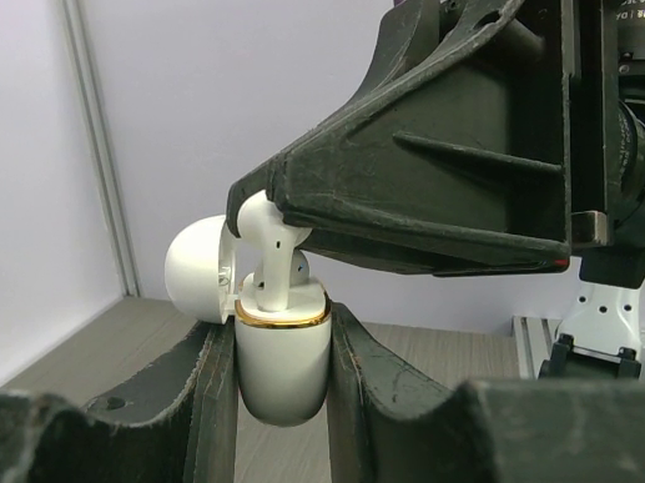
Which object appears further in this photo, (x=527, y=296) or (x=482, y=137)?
(x=527, y=296)

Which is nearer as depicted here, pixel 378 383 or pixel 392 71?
pixel 378 383

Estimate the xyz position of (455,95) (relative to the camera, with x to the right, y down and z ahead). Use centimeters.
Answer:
(3.5, -3.9, 13.3)

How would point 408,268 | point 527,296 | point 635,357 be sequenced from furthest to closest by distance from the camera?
1. point 527,296
2. point 635,357
3. point 408,268

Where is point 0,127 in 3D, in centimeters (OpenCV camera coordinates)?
(-48.0, -16.9, 70.0)

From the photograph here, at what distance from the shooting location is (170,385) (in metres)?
0.081

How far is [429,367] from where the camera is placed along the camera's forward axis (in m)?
0.680

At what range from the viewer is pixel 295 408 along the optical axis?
11.0cm

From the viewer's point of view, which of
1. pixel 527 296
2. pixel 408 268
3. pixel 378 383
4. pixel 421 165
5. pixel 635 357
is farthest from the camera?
pixel 527 296

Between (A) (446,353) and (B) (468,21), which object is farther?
(A) (446,353)

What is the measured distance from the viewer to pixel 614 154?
145mm

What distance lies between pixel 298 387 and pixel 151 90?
825mm

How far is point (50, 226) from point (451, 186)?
2.734 feet

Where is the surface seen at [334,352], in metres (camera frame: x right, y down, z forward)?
(0.003, 0.024, 0.106)

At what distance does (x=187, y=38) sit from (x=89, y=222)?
378 mm

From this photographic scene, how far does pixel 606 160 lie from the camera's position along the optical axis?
142 millimetres

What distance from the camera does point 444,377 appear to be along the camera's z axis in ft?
2.157

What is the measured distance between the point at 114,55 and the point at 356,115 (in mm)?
848

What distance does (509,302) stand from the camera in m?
0.790

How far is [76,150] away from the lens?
84.4 centimetres

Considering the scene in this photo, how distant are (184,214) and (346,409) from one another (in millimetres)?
852

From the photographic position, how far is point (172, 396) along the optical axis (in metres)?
0.076
